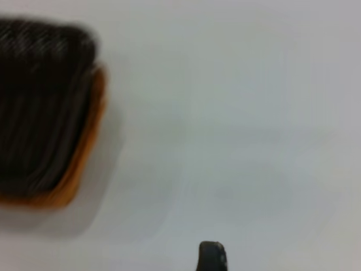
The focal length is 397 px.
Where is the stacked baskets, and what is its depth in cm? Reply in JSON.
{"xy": [22, 105], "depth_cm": 52.4}
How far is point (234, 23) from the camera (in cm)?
62.1
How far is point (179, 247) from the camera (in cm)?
46.9
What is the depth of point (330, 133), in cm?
52.9
